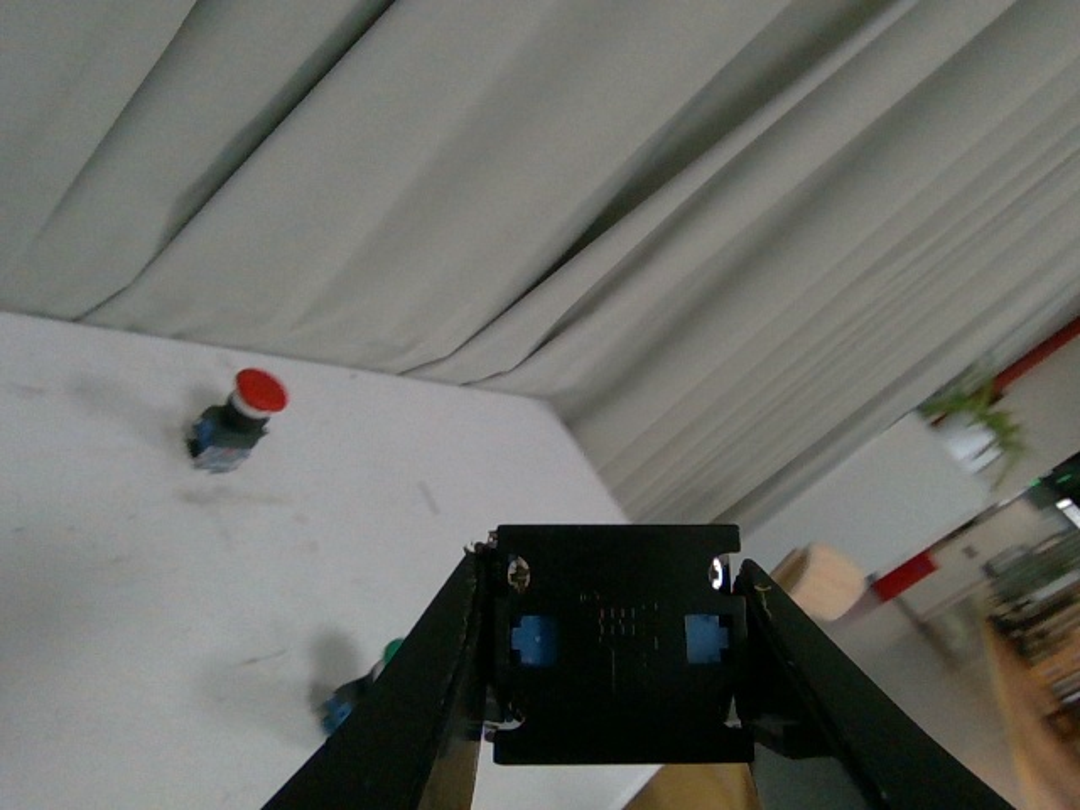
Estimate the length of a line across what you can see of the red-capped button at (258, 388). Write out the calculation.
Real size ≈ 3.7 cm
Endpoints: (241, 371), (280, 410)
Size in pixels = √((280 - 241)² + (410 - 371)²) = 55 px
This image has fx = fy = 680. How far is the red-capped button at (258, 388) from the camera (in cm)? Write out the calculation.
Depth = focal length × real size / size in pixels = 680 × 3.7 / 55 = 45.7 cm
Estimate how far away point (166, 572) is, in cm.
40.0
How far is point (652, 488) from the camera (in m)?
1.366
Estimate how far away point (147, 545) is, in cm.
40.3
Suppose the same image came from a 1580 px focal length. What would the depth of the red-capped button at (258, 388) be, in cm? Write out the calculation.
Depth = focal length × real size / size in pixels = 1580 × 3.7 / 55 = 106.3 cm
